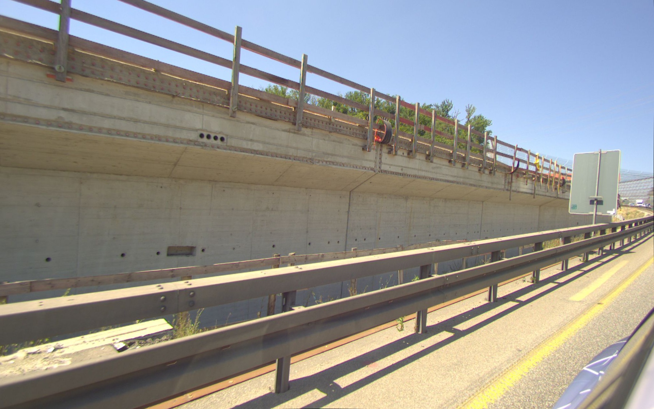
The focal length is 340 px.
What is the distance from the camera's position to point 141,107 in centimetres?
570

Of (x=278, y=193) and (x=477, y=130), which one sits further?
(x=477, y=130)

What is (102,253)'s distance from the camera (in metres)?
6.27

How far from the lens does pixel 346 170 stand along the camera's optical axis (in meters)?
9.21

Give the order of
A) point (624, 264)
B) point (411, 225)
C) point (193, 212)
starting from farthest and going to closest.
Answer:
point (411, 225), point (624, 264), point (193, 212)

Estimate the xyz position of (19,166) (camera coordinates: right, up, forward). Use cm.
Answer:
(-488, 53, 545)

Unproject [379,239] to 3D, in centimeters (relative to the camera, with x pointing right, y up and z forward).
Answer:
(195, -129, 1163)

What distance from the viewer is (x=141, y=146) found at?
5.88 m

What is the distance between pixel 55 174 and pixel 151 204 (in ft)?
5.23

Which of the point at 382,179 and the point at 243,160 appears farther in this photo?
the point at 382,179

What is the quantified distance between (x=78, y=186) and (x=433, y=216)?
12.0m

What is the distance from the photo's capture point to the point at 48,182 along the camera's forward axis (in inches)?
225

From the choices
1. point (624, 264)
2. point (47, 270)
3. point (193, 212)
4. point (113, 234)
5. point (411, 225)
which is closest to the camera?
point (47, 270)

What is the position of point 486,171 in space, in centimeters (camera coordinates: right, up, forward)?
(704, 119, 1457)

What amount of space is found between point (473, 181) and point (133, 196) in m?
12.5

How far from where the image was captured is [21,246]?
18.2 feet

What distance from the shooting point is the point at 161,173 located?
6831 millimetres

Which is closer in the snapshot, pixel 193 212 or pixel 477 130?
pixel 193 212

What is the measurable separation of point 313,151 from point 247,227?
7.87 ft

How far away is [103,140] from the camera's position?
5.48 m

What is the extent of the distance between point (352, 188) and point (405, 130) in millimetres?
2370

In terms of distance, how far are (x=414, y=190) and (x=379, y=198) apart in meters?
1.79

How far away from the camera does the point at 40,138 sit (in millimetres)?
5052
